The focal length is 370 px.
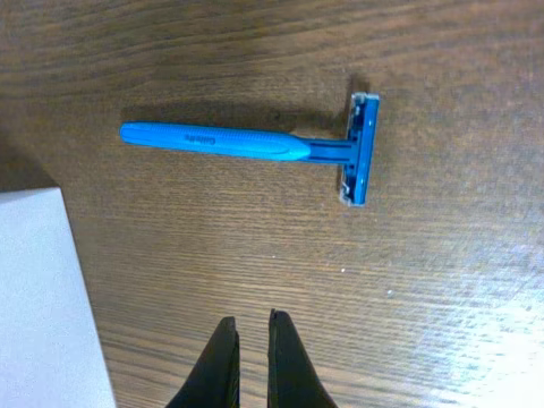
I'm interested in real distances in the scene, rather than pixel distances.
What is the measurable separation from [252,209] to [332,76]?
0.218 feet

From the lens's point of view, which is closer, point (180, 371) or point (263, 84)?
point (263, 84)

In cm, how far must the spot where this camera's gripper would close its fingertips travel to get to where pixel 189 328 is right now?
11.4

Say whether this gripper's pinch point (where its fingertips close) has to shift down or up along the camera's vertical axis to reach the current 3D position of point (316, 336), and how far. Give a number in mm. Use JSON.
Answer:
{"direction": "down", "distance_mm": 29}

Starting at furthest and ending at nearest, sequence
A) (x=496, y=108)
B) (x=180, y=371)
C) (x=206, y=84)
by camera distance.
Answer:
(x=180, y=371), (x=206, y=84), (x=496, y=108)

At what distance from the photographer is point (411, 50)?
0.453 ft

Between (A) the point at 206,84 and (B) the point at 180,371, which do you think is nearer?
(A) the point at 206,84

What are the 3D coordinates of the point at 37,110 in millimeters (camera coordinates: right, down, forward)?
(-126, -51, 187)

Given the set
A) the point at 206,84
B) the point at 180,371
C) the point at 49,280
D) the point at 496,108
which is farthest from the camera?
the point at 180,371

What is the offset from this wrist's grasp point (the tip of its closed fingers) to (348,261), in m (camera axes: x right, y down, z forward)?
(0.042, -0.010, 0.071)

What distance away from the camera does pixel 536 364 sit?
0.513 feet

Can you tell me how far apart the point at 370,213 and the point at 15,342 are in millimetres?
175

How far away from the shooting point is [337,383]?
0.599 feet

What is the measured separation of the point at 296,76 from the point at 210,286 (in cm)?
10.9

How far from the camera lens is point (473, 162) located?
0.469 feet

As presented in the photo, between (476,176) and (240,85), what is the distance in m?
0.10

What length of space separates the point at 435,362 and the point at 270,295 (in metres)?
0.08

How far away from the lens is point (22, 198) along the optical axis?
174mm

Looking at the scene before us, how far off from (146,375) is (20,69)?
0.616ft

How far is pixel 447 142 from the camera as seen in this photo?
143 mm

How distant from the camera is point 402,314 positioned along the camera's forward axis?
0.542ft

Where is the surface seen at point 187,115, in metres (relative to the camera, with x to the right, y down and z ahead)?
(-0.039, -0.041, 0.166)

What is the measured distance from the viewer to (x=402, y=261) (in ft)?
0.52

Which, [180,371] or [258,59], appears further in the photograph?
[180,371]

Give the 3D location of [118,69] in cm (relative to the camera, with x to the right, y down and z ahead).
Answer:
(-7.3, -6.4, 16.9)

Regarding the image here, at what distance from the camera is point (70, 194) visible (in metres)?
0.20

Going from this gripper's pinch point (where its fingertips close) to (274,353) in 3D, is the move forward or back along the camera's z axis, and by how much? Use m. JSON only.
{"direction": "back", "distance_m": 0.020}
